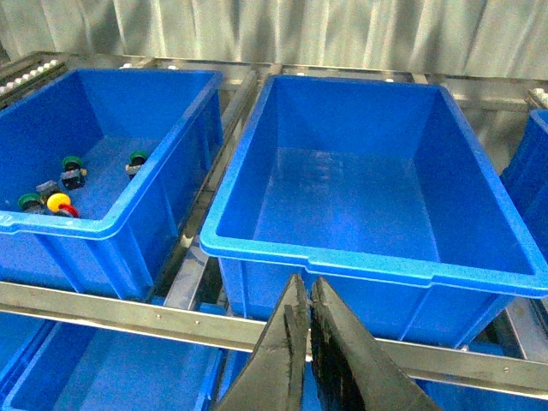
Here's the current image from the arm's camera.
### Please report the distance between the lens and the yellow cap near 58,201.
Approximately 61.4cm

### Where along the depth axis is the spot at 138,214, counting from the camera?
Approximately 43.1cm

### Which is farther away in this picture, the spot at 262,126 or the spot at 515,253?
The spot at 262,126

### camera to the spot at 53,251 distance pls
Approximately 41.5cm

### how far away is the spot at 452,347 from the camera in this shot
Approximately 42.7cm

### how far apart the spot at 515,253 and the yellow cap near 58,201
Approximately 69.8cm

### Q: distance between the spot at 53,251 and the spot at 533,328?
Approximately 60.6cm

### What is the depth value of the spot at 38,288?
Approximately 46.6cm

